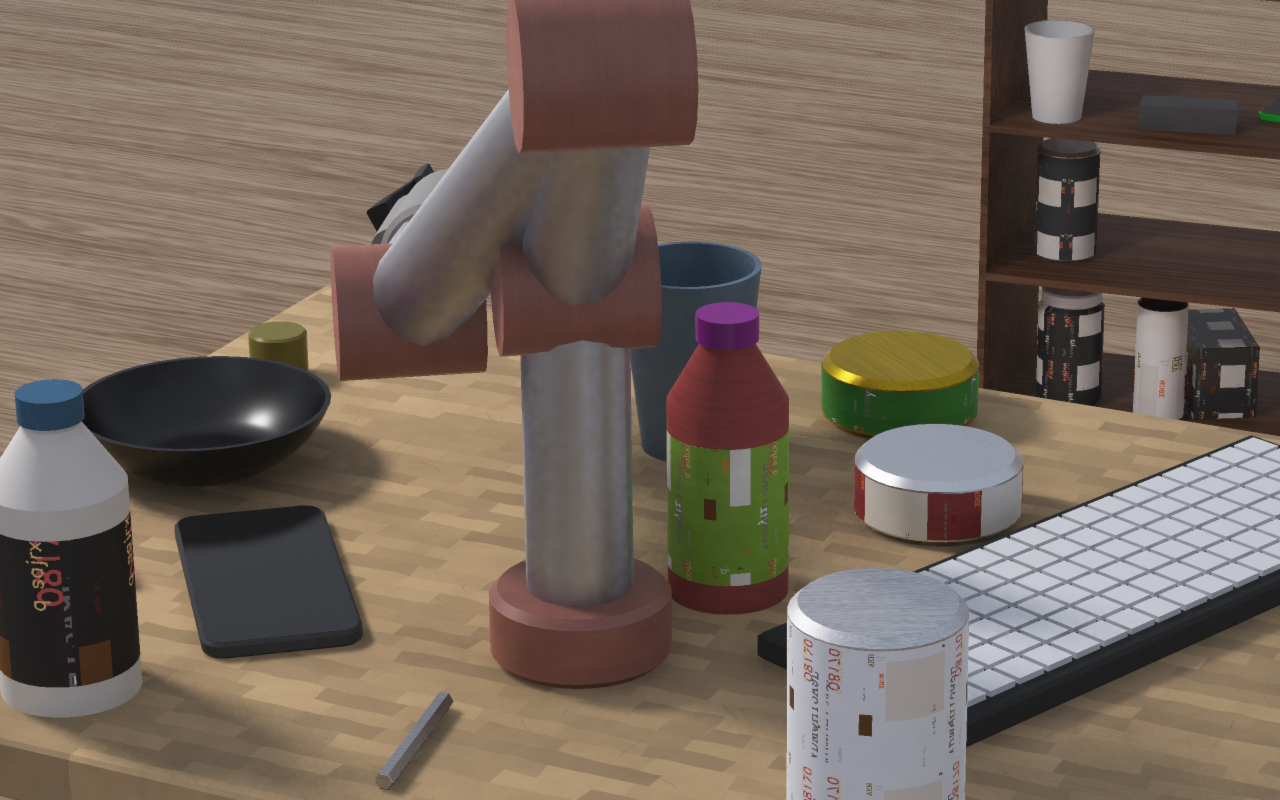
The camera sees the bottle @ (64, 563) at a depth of one hundred fifty-six centimetres.
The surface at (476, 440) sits one hundred eighty-nine centimetres from the camera.
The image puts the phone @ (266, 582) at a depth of one hundred seventy centimetres.
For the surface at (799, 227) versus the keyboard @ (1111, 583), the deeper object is the surface at (799, 227).
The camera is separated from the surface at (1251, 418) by three hundred seventy-three centimetres.
